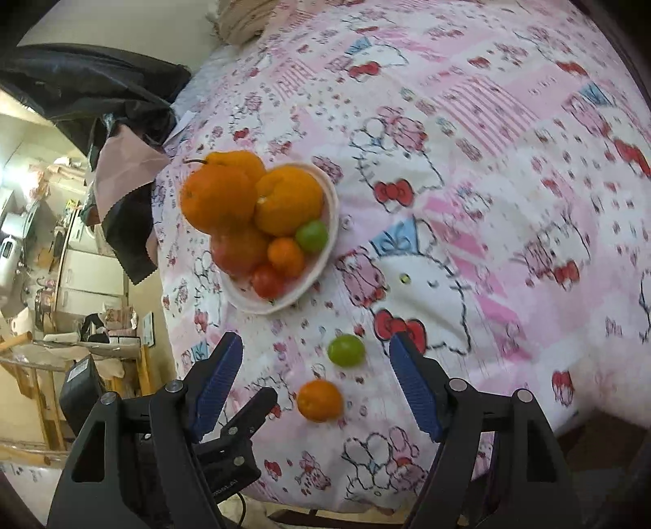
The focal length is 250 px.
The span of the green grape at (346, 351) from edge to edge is 4 cm.
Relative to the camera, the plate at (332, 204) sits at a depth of 26 cm.
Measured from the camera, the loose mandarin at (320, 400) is 21 cm away.
